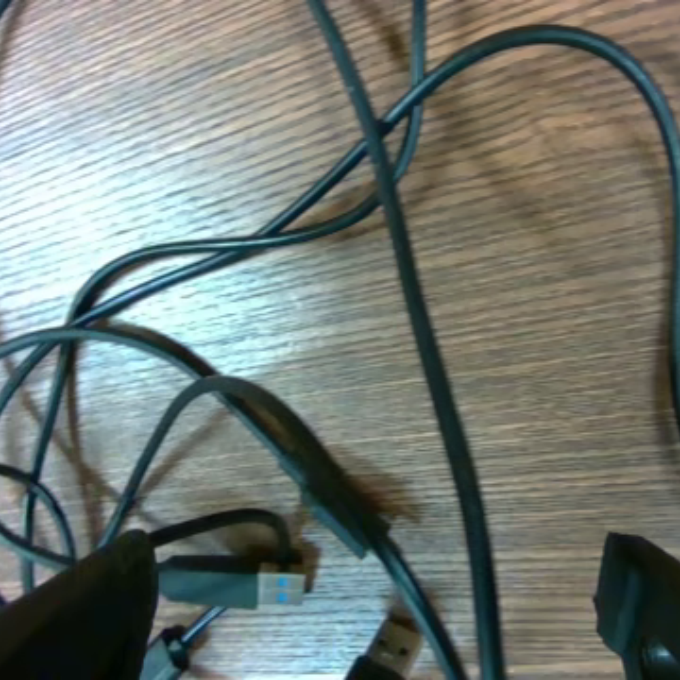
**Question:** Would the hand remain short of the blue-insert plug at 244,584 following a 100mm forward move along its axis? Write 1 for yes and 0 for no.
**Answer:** 0

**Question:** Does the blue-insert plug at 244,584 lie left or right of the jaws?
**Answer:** Confirmed: left.

